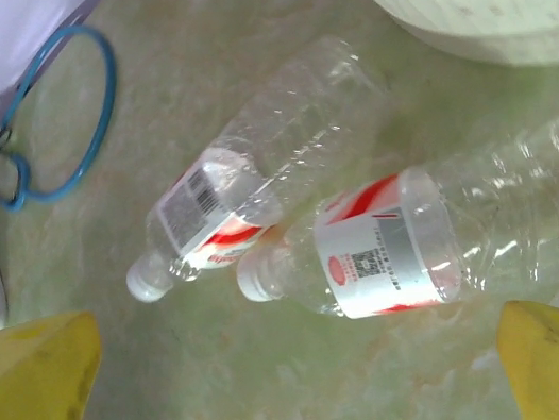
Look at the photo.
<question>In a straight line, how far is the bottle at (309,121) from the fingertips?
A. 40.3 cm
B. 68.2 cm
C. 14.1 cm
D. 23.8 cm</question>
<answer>C</answer>
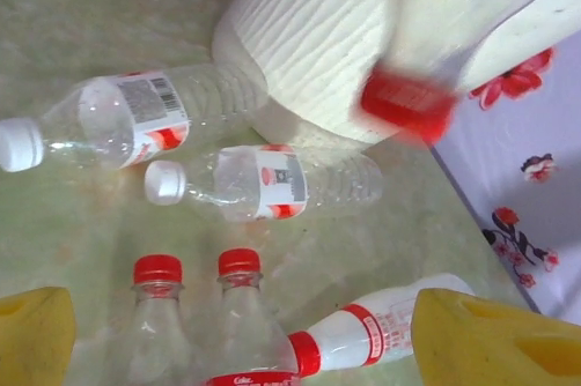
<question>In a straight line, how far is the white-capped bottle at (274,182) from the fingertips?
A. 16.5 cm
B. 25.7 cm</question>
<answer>B</answer>
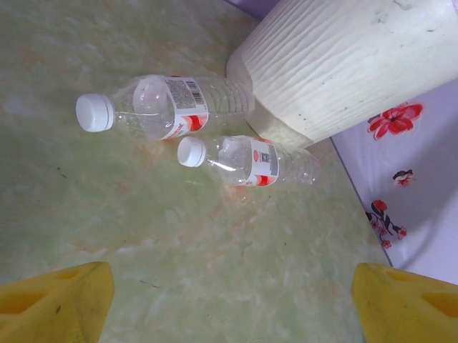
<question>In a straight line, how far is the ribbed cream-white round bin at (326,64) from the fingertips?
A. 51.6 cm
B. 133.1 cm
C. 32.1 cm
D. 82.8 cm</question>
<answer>C</answer>
